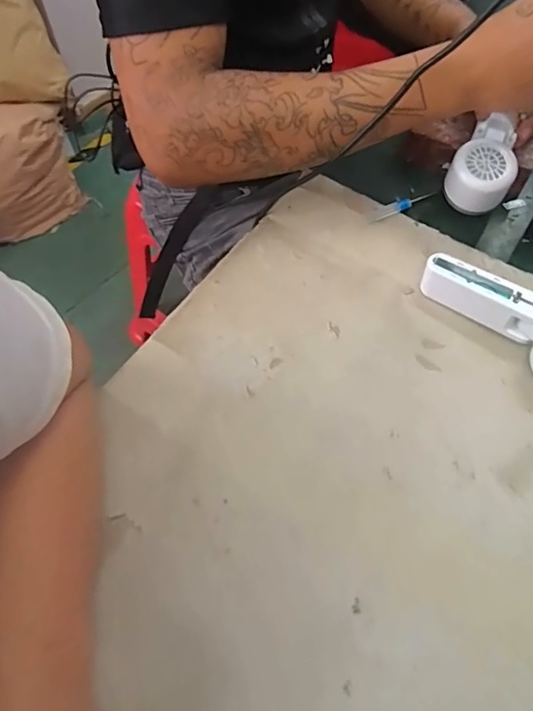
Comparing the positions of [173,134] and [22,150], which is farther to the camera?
[22,150]

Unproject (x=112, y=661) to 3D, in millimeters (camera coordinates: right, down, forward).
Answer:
(-88, 173, 332)

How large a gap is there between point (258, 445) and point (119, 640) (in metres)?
0.14

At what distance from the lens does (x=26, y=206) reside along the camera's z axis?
129.0 cm

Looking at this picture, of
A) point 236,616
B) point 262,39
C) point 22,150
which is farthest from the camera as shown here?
point 22,150

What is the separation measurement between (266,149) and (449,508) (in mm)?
307

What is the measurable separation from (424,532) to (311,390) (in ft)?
0.41

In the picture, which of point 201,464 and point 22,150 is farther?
point 22,150

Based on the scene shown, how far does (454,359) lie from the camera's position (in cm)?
43.0

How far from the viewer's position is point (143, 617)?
1.127 feet

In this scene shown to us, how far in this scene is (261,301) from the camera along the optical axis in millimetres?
448

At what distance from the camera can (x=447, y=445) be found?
39.8 centimetres

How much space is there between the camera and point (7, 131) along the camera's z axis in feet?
3.74

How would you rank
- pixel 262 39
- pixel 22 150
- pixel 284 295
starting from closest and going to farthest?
1. pixel 284 295
2. pixel 262 39
3. pixel 22 150

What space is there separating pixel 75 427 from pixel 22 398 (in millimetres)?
80

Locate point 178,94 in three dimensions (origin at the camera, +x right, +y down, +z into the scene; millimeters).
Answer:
(-70, -207, 386)

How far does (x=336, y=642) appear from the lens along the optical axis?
1.124ft

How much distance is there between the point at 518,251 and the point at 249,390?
305 mm

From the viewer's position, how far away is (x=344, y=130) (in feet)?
1.31

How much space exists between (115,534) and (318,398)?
6.67 inches

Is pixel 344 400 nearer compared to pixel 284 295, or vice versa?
pixel 344 400

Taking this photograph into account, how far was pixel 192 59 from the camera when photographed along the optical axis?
37.7 cm

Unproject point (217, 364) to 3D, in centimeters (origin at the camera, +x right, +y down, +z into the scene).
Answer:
(-3.9, 0.4, 42.3)
